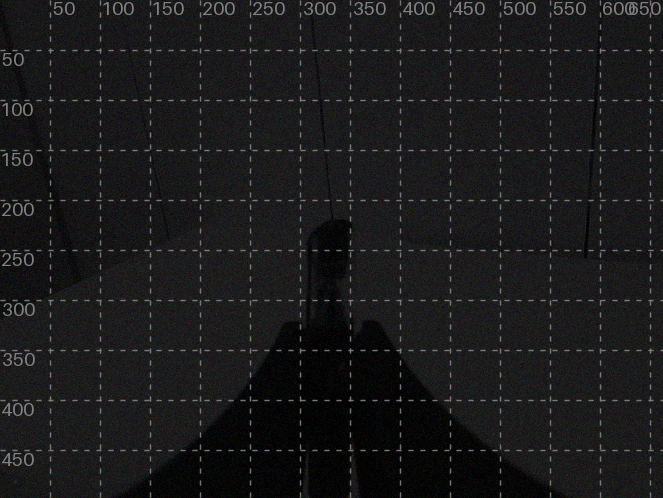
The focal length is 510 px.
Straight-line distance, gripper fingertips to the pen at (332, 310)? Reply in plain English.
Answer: From the end effector fingertips to the pen at (332, 310) it is 15 millimetres.
